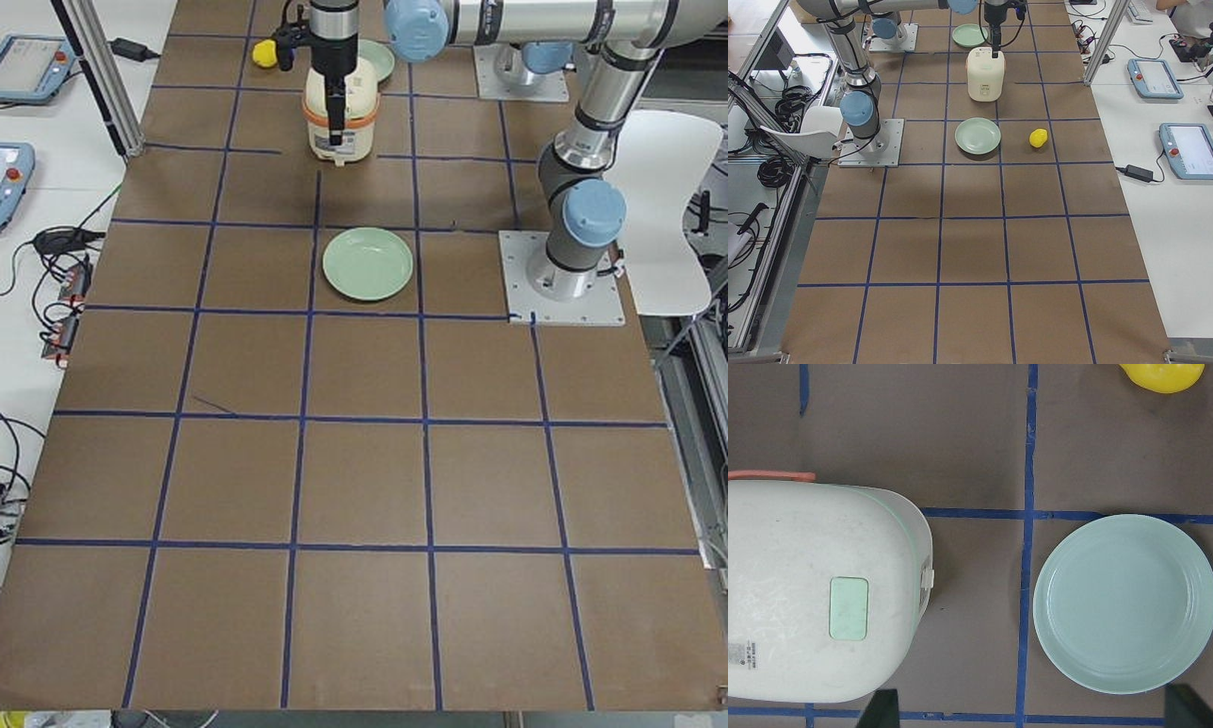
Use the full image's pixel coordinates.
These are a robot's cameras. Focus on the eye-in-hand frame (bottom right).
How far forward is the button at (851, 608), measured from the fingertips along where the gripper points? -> about 144 millimetres
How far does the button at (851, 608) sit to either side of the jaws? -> 114 millimetres left
